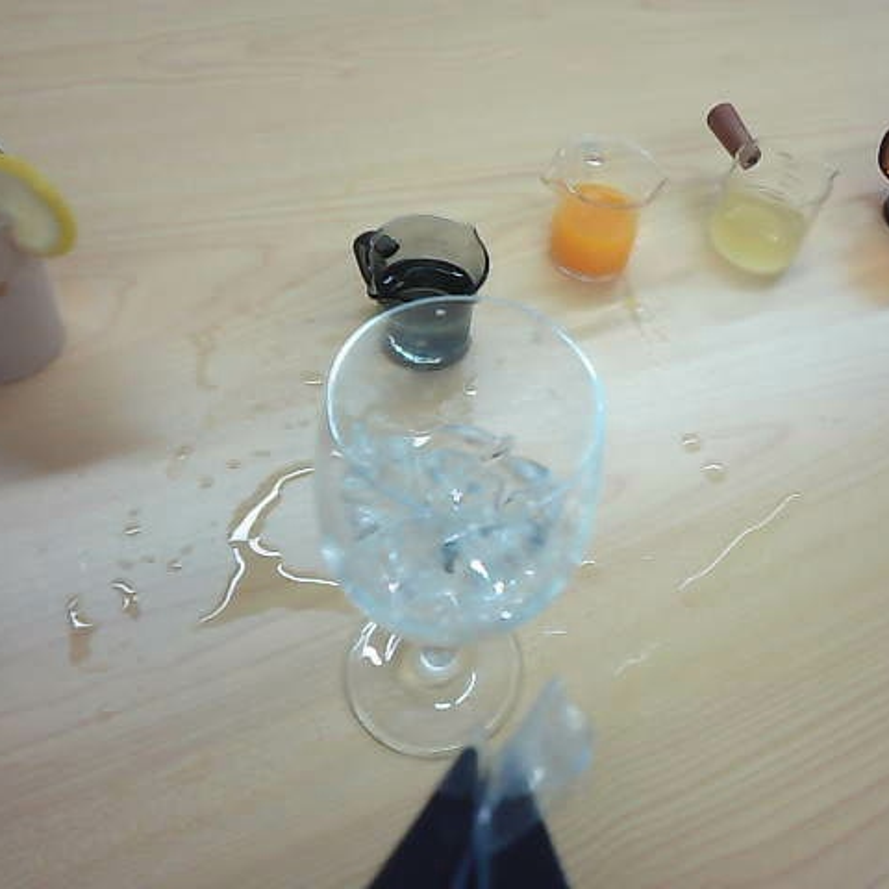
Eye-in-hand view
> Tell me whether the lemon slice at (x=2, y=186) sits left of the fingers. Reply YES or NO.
YES.
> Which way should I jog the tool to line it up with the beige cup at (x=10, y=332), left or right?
Left.
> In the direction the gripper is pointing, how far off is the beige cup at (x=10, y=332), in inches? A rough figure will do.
11 inches.
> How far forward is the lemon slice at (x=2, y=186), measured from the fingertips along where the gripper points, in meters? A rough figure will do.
0.27 meters.
